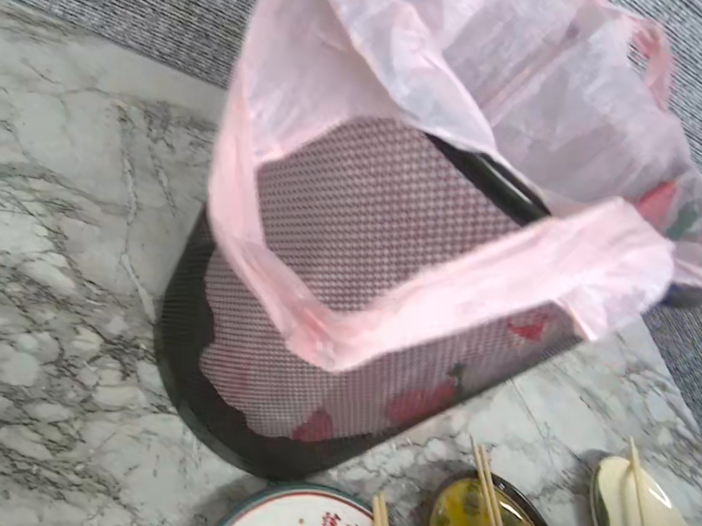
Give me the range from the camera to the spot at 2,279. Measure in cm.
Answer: 32.2 cm
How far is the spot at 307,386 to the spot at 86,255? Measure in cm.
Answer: 18.9 cm
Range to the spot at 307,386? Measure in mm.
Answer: 293 mm
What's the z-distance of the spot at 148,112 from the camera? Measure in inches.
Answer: 18.8 in
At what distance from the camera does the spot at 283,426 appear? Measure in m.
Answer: 0.321 m
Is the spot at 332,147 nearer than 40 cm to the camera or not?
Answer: yes
